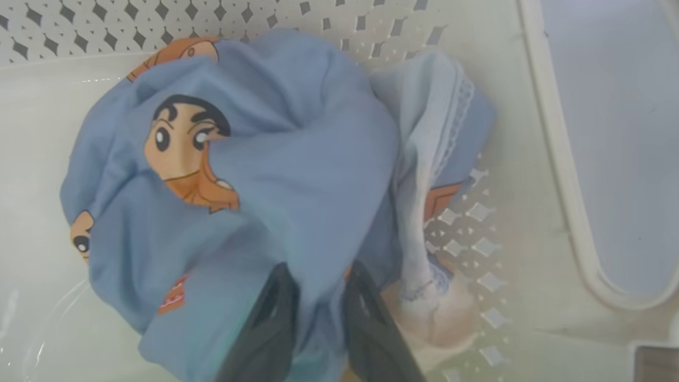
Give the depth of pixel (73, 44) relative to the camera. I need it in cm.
14cm
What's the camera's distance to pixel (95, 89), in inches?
6in
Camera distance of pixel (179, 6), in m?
0.13m
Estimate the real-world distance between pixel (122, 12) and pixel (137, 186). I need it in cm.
6cm
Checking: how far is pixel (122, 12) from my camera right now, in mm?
129mm
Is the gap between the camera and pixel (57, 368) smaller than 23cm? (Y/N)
Y
